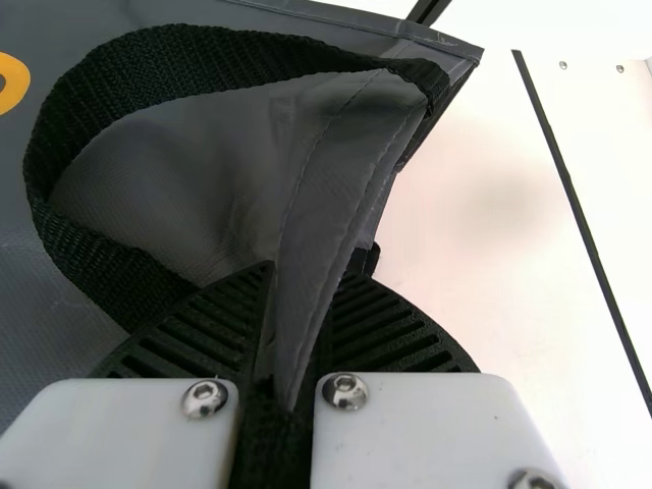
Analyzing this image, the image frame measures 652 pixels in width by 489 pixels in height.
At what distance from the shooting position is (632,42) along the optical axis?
1.932 ft

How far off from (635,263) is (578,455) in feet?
0.853

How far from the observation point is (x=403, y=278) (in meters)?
0.373

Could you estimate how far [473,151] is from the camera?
0.450 m

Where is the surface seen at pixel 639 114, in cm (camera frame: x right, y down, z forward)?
(48.0, -18.9, 60.3)

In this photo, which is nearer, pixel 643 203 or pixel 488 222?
pixel 488 222

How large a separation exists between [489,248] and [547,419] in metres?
0.178

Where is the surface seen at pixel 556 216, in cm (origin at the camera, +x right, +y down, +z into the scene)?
(27.6, -2.6, 47.2)

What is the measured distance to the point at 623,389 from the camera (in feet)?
1.439

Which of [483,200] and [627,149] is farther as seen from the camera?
[627,149]

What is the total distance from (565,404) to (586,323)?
97 mm

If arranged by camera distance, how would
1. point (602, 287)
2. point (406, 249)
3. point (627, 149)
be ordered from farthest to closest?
point (627, 149) → point (602, 287) → point (406, 249)

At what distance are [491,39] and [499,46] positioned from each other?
1.00 inches

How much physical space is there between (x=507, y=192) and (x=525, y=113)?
0.126 meters

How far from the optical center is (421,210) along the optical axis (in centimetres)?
40.1

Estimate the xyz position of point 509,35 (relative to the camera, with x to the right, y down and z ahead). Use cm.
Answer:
(23.2, -25.6, 49.7)

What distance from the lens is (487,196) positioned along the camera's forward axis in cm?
43.9

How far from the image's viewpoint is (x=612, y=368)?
441 millimetres

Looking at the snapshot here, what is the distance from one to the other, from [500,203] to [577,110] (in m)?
0.231

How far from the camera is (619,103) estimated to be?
59.1 centimetres

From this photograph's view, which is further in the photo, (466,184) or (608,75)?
(608,75)

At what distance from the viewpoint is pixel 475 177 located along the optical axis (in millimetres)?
440

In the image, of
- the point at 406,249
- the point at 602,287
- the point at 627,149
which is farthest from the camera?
the point at 627,149
